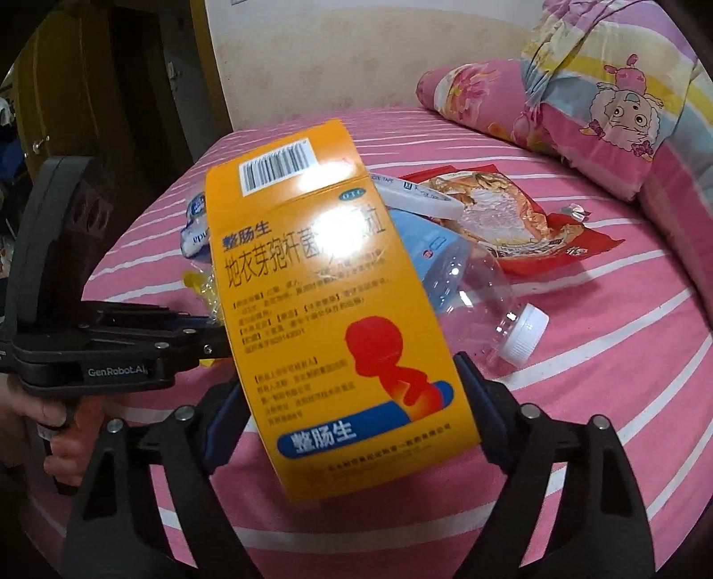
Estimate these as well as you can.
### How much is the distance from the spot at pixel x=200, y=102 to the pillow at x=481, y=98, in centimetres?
About 298.7 centimetres, straight-line.

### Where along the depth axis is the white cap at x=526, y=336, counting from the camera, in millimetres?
I'd estimate 106 millimetres.

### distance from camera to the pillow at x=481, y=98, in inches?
17.8 inches from the camera.

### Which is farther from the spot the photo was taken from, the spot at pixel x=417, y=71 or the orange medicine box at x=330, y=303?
Farther: the spot at pixel x=417, y=71

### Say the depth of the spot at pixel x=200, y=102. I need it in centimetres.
Its depth is about 208.9 centimetres.

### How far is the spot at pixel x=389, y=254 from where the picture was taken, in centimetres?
It's roughly 9.0 centimetres from the lens.

